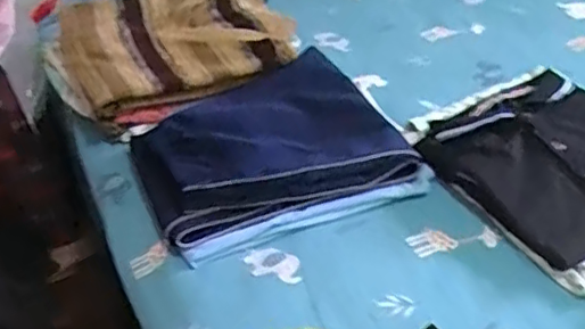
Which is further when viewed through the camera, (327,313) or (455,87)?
(455,87)

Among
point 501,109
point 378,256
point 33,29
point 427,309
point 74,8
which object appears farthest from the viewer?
point 33,29

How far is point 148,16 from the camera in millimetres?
938

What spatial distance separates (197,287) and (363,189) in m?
0.21

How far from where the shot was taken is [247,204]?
0.75m

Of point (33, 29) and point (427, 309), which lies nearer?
point (427, 309)

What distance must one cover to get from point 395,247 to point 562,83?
304 millimetres

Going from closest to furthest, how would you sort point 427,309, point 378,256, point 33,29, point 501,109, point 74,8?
point 427,309, point 378,256, point 501,109, point 74,8, point 33,29

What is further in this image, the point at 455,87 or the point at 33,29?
the point at 33,29

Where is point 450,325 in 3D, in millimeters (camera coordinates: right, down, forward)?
(146, 149, 638)

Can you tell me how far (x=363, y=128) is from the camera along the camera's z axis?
88.5cm

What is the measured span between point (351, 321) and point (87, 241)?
539 mm

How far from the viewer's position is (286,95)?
33.38 inches

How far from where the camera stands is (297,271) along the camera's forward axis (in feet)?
2.34

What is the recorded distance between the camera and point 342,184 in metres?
0.77

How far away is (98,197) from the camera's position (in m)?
0.82

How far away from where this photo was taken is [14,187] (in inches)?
36.60

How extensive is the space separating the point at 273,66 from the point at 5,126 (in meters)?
0.36

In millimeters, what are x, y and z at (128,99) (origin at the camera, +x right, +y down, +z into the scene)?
(-208, -82, 853)

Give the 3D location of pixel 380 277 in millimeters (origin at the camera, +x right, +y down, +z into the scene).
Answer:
(92, 118, 714)

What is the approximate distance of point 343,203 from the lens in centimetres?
76.0

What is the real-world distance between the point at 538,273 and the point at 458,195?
124 mm

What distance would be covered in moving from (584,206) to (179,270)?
431mm
